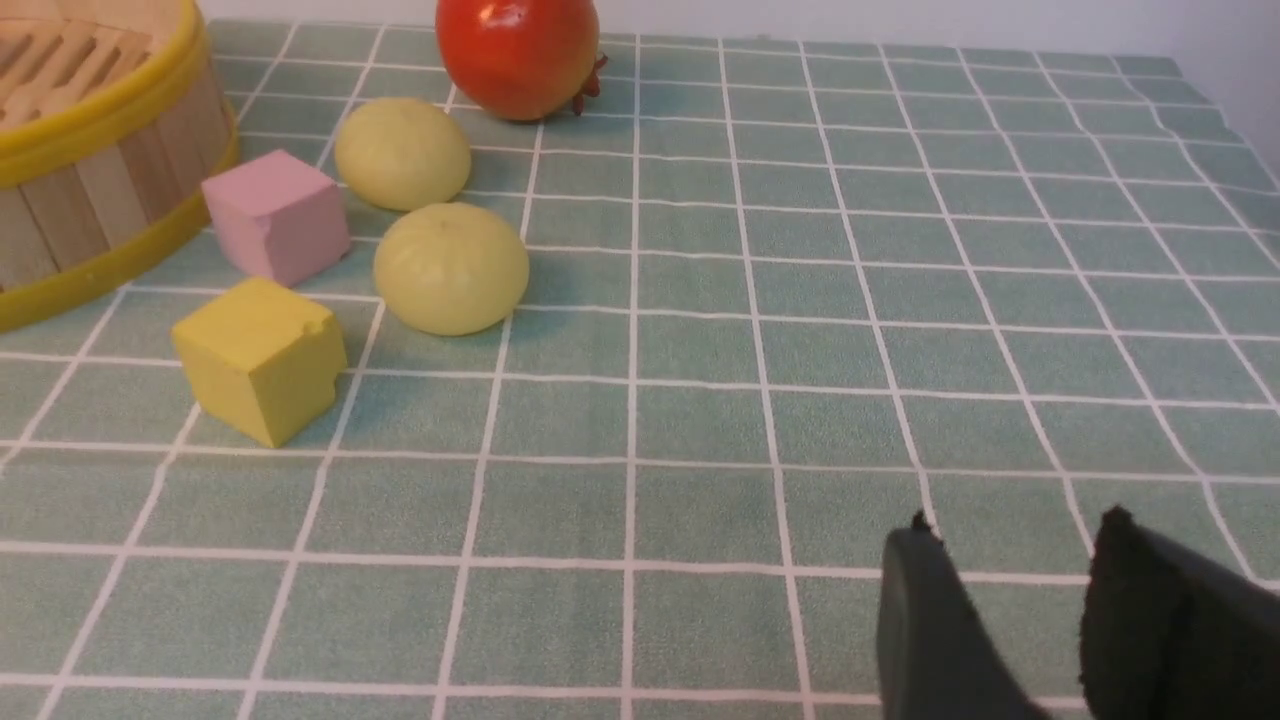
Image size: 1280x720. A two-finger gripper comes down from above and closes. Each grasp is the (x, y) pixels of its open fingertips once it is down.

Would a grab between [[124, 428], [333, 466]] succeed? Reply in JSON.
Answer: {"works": false, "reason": "slips"}

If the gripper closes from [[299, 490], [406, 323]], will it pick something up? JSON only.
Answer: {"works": false, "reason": "slips"}

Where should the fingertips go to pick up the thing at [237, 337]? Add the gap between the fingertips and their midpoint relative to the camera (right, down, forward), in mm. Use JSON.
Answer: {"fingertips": [[183, 450], [346, 325]], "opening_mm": 72, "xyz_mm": [-131, 2, 308]}

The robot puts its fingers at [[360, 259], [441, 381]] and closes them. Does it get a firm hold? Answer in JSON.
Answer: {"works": false, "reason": "slips"}

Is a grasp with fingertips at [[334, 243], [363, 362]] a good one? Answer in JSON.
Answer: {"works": false, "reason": "slips"}

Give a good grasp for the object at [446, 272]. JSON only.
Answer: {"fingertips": [[349, 310], [540, 258]]}

